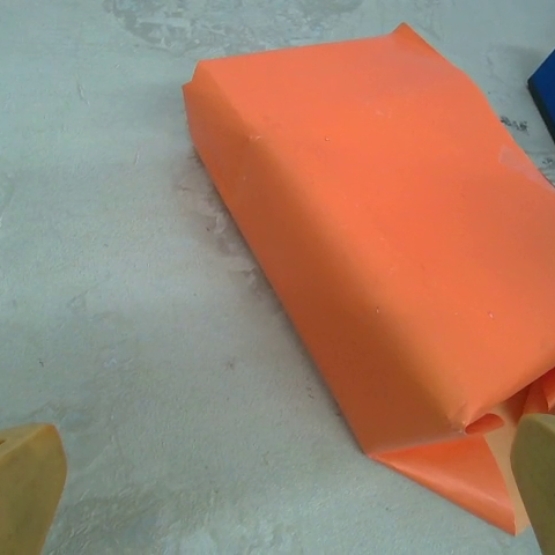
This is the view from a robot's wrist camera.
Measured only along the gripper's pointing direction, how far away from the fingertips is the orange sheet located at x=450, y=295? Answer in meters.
about 0.094 meters
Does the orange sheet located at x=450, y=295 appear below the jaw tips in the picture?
no
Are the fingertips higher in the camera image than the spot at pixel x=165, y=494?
yes
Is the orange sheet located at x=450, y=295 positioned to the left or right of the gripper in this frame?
right
